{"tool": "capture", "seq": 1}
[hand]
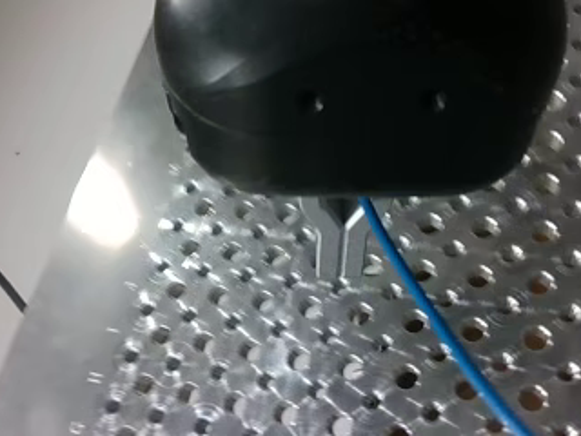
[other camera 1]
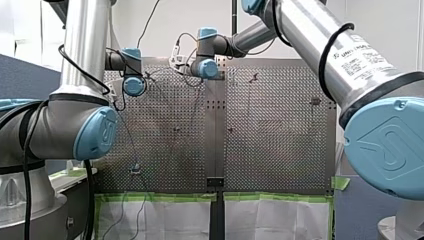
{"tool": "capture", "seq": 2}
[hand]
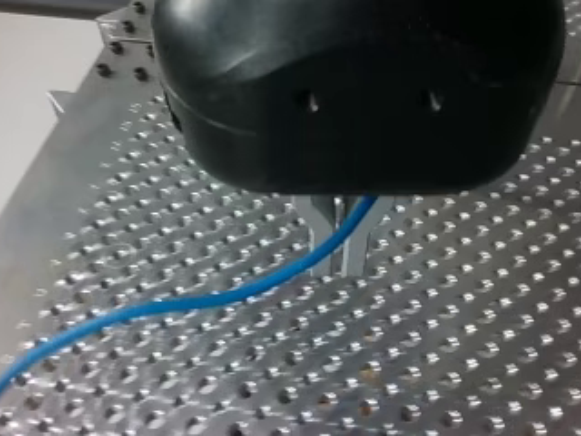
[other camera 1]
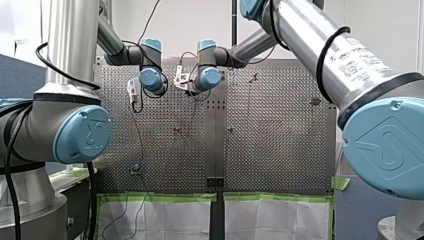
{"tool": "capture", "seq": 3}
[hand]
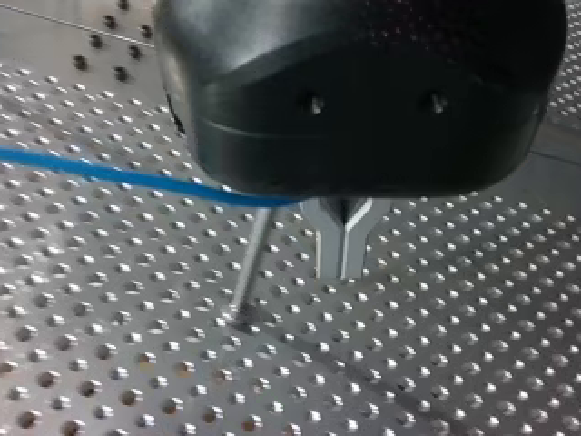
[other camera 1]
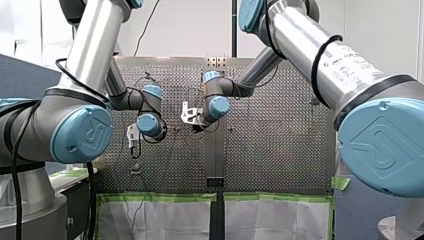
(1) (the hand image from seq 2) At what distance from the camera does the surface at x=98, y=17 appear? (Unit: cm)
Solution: 51.4 cm
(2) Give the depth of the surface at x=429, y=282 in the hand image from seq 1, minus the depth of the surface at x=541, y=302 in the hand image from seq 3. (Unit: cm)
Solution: -15.9 cm
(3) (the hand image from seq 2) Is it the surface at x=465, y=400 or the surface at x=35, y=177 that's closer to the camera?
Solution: The surface at x=465, y=400
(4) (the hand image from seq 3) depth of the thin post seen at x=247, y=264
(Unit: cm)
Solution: 27.1 cm
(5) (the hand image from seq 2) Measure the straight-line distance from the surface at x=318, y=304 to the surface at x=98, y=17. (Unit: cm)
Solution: 36.7 cm
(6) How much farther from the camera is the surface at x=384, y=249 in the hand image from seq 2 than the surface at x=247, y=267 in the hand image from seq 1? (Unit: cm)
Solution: 9.7 cm
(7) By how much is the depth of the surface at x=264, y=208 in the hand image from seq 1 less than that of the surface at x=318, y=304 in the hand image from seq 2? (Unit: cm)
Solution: 6.3 cm
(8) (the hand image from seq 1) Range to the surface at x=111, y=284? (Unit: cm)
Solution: 24.3 cm
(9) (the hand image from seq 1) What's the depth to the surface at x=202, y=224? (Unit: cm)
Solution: 24.5 cm
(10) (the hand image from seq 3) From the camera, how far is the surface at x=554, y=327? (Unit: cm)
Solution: 35.2 cm
